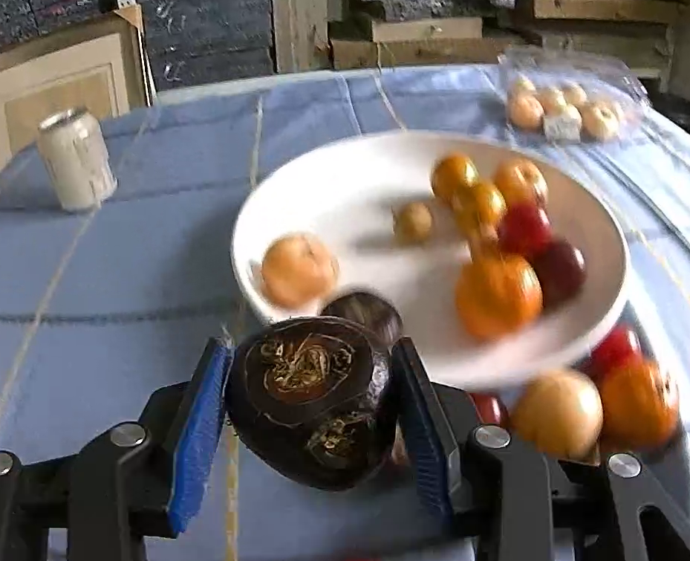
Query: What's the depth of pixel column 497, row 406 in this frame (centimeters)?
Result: 19.7 cm
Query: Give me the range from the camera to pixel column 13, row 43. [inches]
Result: 41.9 in
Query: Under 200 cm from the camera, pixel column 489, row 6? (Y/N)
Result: Y
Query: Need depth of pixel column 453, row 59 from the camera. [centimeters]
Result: 126.5 cm
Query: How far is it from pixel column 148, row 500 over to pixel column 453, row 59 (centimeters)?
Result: 144.2 cm
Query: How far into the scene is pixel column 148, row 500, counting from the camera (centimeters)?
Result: 6.7 cm
